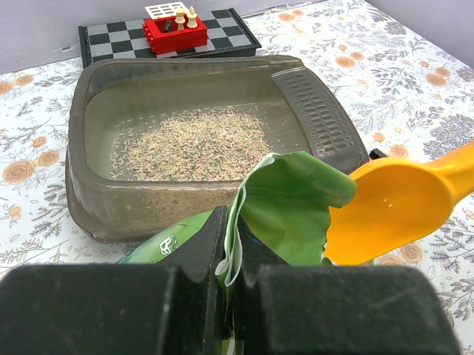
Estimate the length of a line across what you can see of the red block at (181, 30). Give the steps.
Physical size ~ 10.7 cm
Edges: (146, 38), (205, 26)
Size in pixels = sqrt((205 - 146)**2 + (38 - 26)**2) = 60 px
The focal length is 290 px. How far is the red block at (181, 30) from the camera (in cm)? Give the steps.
Distance = focal length * physical size / size in pixels = 290 * 10.7 / 60 = 51.7 cm
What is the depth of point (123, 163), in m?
0.413
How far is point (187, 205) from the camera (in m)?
0.282
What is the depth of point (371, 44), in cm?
64.3
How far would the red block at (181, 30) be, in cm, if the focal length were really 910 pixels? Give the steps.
Distance = focal length * physical size / size in pixels = 910 * 10.7 / 60 = 162.3 cm
